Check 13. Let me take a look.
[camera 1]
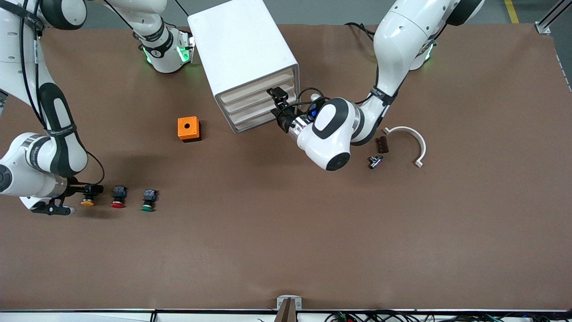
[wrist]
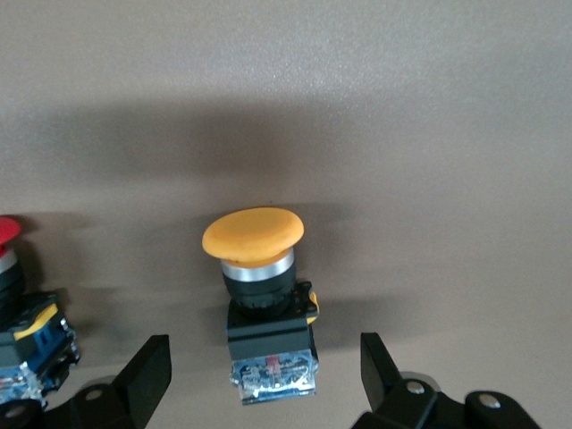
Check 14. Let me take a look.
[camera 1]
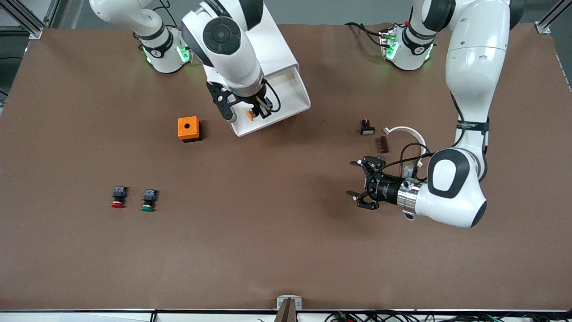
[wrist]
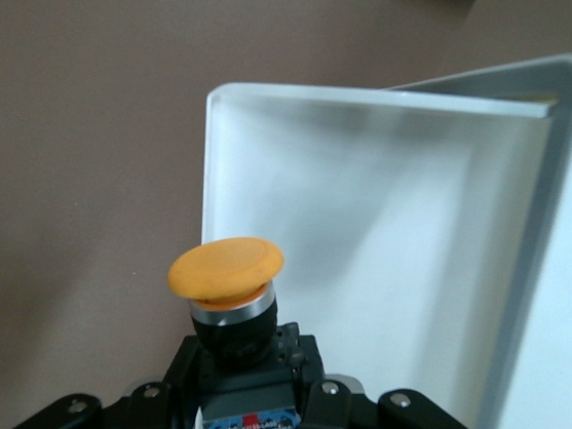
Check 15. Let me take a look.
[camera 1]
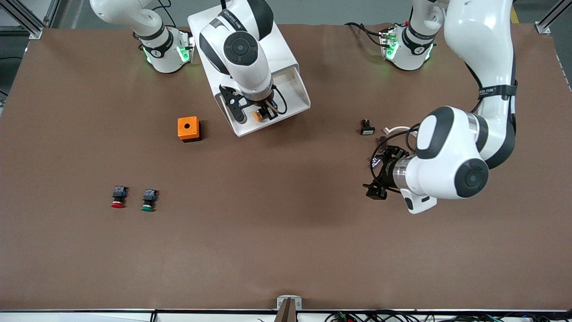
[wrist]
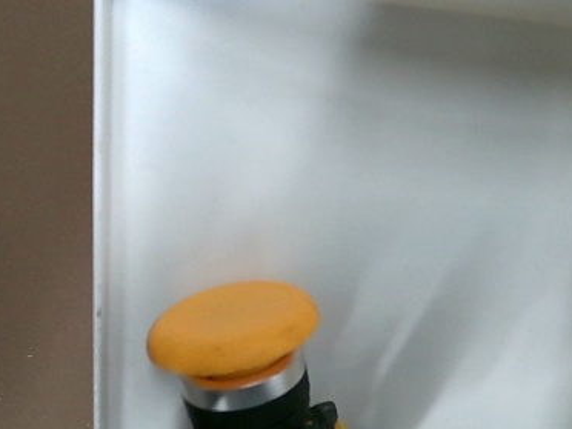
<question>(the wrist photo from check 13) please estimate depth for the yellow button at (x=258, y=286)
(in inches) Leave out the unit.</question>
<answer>5.4</answer>
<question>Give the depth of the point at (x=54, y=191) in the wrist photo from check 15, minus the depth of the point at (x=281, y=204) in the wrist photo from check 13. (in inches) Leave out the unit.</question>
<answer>8.1</answer>
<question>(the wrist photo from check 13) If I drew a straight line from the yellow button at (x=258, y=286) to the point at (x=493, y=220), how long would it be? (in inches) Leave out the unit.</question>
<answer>4.4</answer>
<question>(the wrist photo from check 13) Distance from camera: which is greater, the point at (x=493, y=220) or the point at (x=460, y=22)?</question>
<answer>point at (x=493, y=220)</answer>
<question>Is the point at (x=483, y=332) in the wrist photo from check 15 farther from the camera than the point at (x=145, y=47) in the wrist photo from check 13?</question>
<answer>yes</answer>
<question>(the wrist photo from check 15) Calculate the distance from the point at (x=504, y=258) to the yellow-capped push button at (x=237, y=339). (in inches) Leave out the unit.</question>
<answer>2.8</answer>
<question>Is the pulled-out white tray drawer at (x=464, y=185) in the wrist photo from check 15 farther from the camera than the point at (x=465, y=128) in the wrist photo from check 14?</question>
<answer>no</answer>
